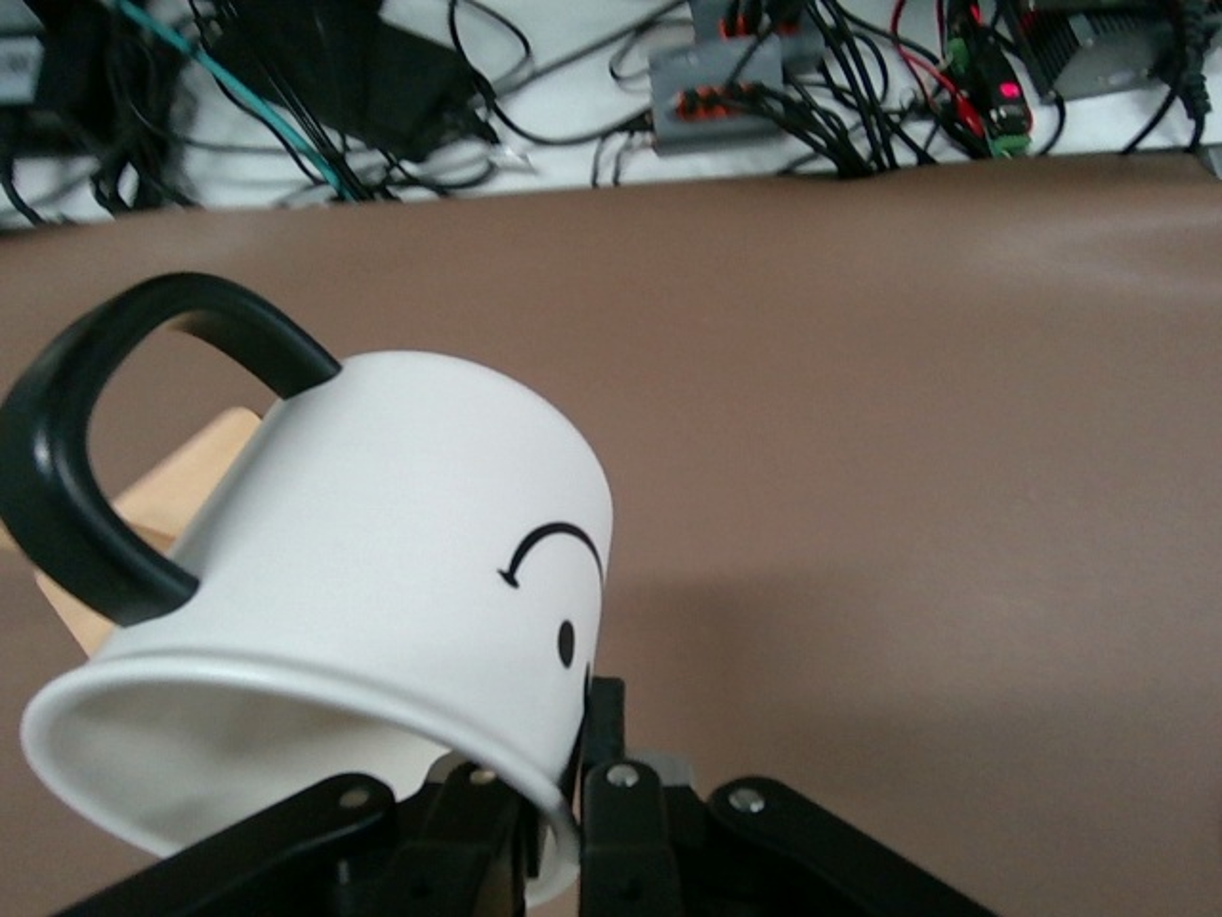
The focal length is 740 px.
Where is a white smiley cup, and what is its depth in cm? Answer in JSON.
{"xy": [375, 606], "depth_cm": 10.9}
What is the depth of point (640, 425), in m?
0.48
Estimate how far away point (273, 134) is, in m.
0.56
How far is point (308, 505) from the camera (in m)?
0.12
